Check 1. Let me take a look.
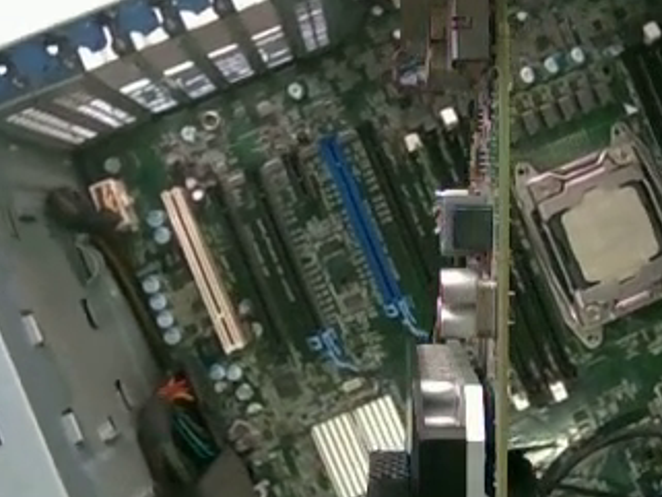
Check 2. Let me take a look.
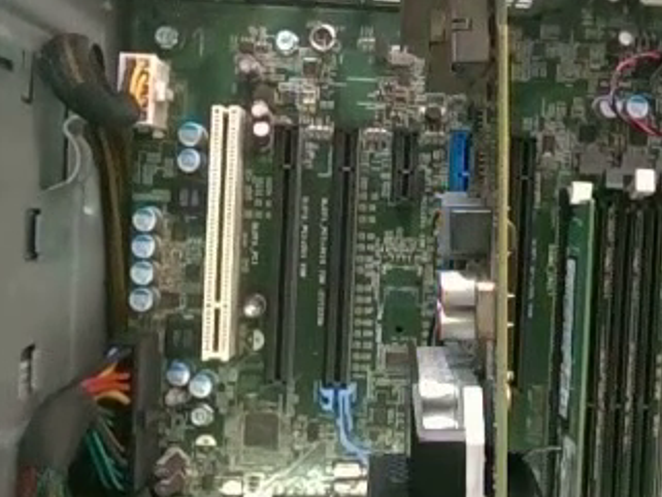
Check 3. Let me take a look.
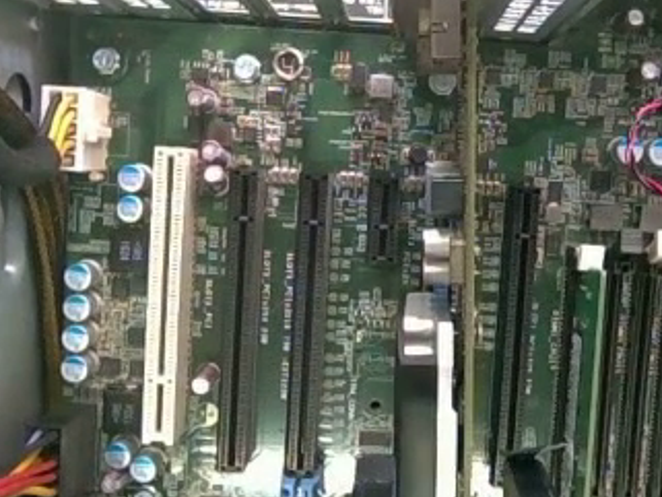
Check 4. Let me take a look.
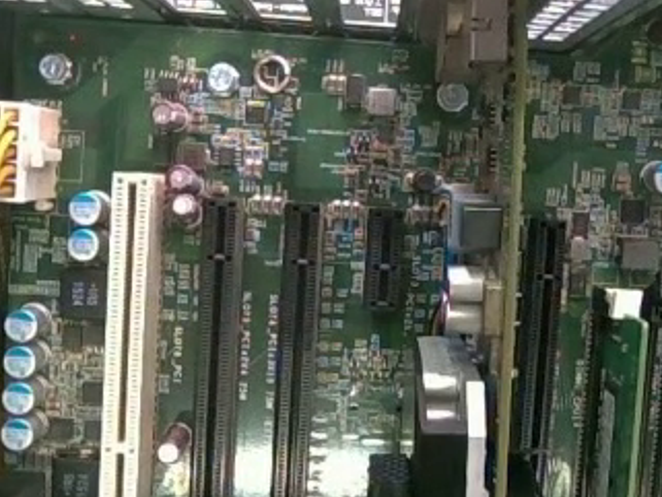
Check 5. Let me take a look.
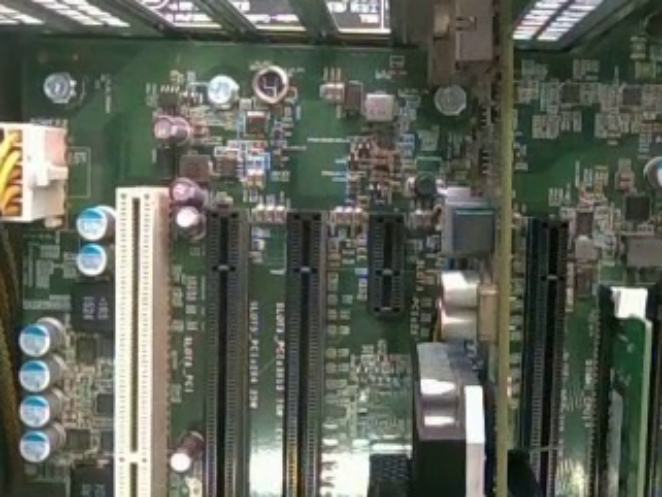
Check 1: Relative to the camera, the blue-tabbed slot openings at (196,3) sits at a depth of 12.1 in.
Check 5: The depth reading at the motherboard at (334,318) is 8.5 in.
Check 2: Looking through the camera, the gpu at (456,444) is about 4.8 in away.
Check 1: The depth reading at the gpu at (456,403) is 5.1 in.
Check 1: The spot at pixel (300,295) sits 16.3 in from the camera.
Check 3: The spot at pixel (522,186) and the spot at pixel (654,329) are 2.3 in apart.
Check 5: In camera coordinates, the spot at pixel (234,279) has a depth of 8.5 in.
